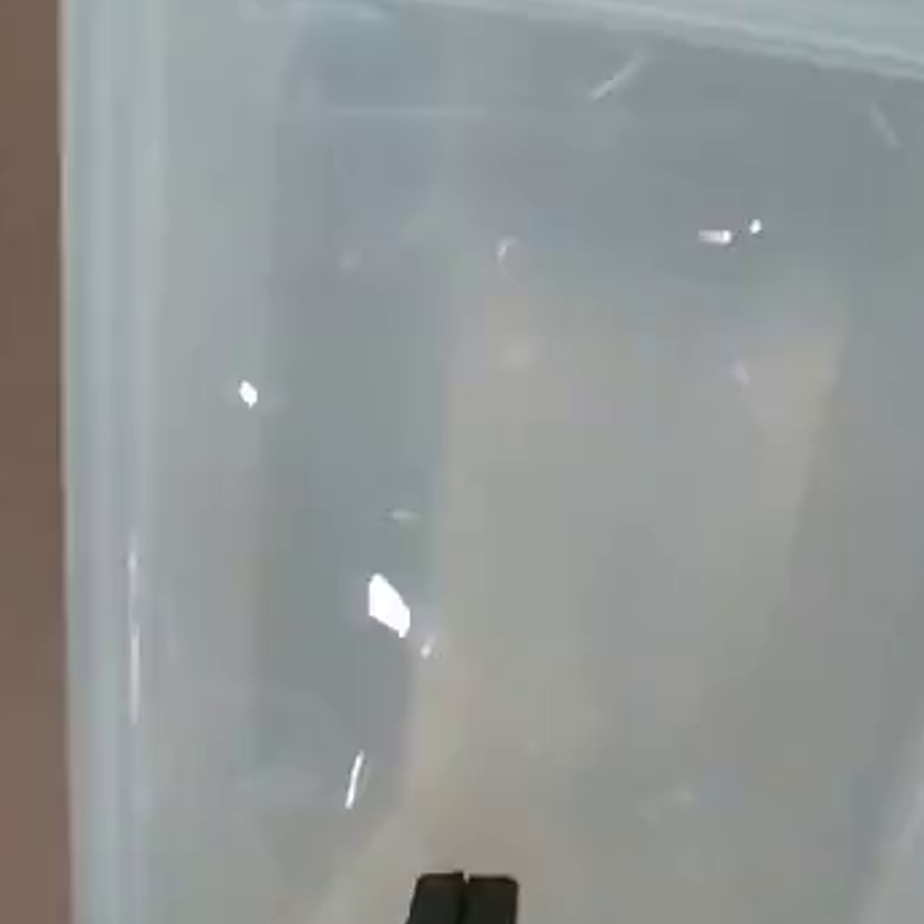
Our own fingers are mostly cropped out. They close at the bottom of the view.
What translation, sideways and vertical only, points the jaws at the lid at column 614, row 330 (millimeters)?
right by 28 / up by 97
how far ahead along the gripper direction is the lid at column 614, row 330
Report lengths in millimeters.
107
